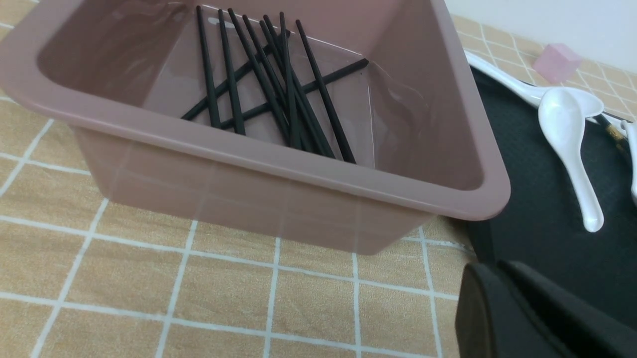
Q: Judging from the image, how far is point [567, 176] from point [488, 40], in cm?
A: approximately 25.6 centimeters
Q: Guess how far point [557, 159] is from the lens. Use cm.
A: approximately 43.6 centimeters
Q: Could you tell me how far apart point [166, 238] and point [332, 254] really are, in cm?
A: approximately 9.8 centimeters
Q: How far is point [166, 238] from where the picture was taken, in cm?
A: approximately 25.1 centimeters
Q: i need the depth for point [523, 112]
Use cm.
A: approximately 47.8 centimeters
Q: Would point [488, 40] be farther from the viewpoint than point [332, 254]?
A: yes
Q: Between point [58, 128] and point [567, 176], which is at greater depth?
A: point [567, 176]
